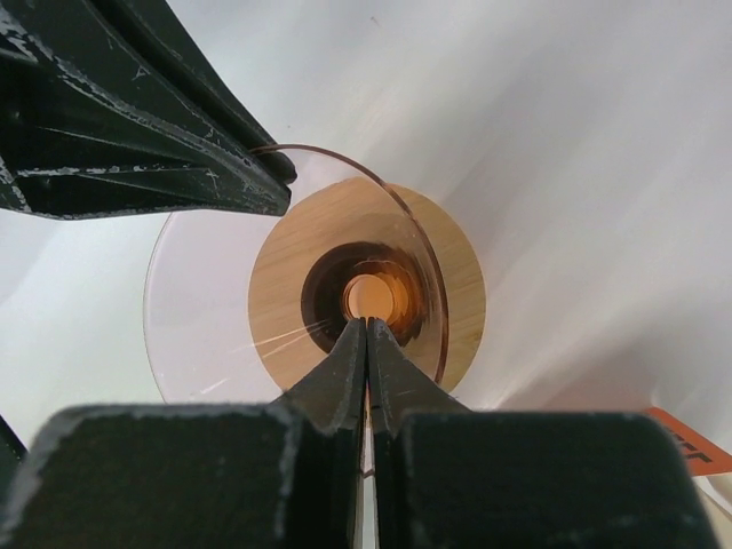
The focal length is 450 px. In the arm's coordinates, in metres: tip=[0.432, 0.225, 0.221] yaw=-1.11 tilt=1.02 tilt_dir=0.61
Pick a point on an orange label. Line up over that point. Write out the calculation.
Orange label: at (705, 456)
Going straight down, the gripper lands at: (432, 326)
Error right in the image ~ 0.134 m
Error up in the image ~ -0.060 m
Image right, in the arm's axes = (cos(yaw), sin(yaw)) = (cos(-1.11), sin(-1.11)) = (0.445, -0.896)
Image up, in the arm's axes = (-sin(yaw), cos(yaw)) = (0.896, 0.445)
Move = error right * image right + error up * image up = 0.134 * (0.445, -0.896) + (-0.060) * (0.896, 0.445) = (0.006, -0.147) m
Target = tip + move = (0.432, 0.225) + (0.006, -0.147) = (0.438, 0.078) m
Length of the move = sqrt(0.006**2 + (-0.147)**2) = 0.147 m
Lined up before the move (within 0.02 m)? 0.147 >= 0.02, so no
